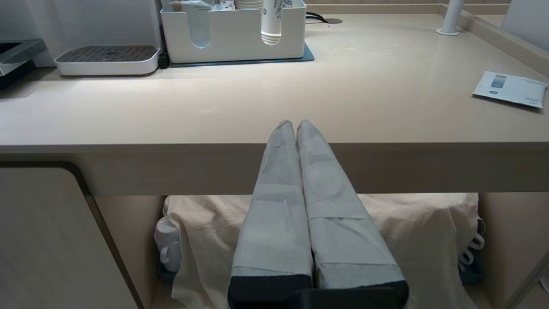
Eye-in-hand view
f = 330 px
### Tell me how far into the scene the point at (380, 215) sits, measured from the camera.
Somewhere near 747 mm.

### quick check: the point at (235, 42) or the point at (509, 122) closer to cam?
Looks like the point at (509, 122).

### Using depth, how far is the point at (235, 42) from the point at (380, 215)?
approx 490 mm

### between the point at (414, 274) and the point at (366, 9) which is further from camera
The point at (366, 9) is further.

